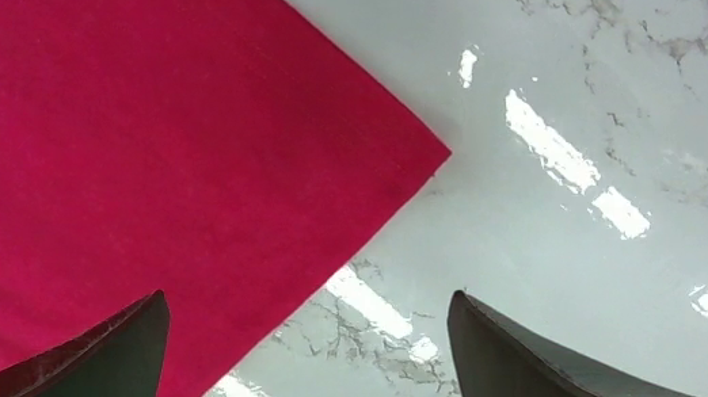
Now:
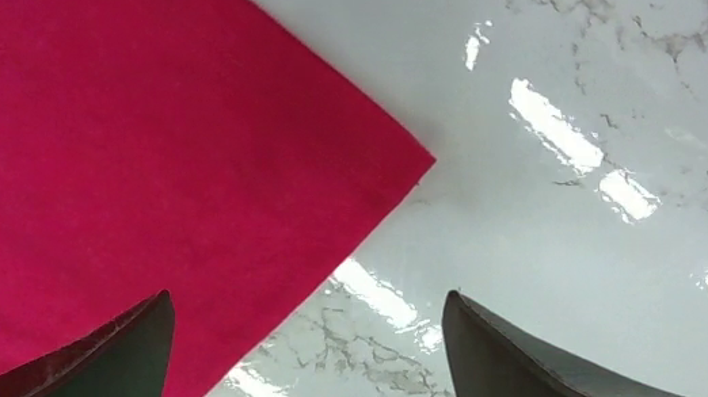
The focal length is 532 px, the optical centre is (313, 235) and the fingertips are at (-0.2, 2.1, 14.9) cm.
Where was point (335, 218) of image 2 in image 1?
[353, 208]
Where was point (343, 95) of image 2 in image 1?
[365, 89]
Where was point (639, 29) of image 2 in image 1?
[645, 32]
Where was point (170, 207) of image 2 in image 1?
[193, 195]
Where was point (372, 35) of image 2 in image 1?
[394, 33]
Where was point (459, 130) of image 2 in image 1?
[472, 126]
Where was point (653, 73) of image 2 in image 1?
[657, 75]
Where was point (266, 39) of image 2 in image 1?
[294, 35]
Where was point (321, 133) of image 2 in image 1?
[343, 125]
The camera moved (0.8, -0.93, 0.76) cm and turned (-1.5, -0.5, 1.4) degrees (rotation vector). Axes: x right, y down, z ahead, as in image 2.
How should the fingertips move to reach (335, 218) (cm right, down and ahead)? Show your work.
Match in image 1: (353, 208)
Lens distortion: small
Corrected for the turn = (353, 208) rotated by (1.5, 0.5, -1.4) degrees = (357, 193)
Shift in y = 193 - 218 = -25 px
Pixels from centre = 193 - 235 = -42 px
Depth = (focal length * move down - pixels from centre * move ahead) / shift = (532 * (-0.93) - (-42) * 0.76) / (-25) = (-494.76 - (-31.92)) / (-25) = -462.84 / (-25) = 18.5 cm
Right of the camera = (x - centre x) * depth / focal length = (335 - 313) * 18.5 / 532 = 0.8 cm
Down from the camera = (y - centre y) * depth / focal length = (218 - 235) * 18.5 / 532 = -0.6 cm
From the fingertips = (right, down, depth) - fingertips = (0.8, -0.6, 18.5) - (-0.2, 2.1, 14.9) = (1.0, -2.7, 3.6) cm
Would closing now pinch that exact spot? no
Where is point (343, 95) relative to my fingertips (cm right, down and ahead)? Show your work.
Match in image 1: (365, 89)
Lens distortion: small
Corrected for the turn = (365, 89) rotated by (1.5, 0.5, -1.4) degrees = (366, 72)
Shift in x = 366 - 343 = 23 px
Pixels from centre = 366 - 313 = 53 px
Depth = (focal length * move right - pixels from centre * move ahead) / shift = (532 * 0.8 - 53 * 0.76) / 23 = (425.6 - 40.28) / 23 = 385.32 / 23 = 16.8 cm
Right of the camera = (x - centre x) * depth / focal length = (343 - 313) * 16.8 / 532 = 0.9 cm
Down from the camera = (y - centre y) * depth / focal length = (95 - 235) * 16.8 / 532 = -4.4 cm
From the fingertips = (right, down, depth) - fingertips = (0.9, -4.4, 16.8) - (-0.2, 2.1, 14.9) = (1.1, -6.5, 1.9) cm
Would closing now pinch that exact spot? no
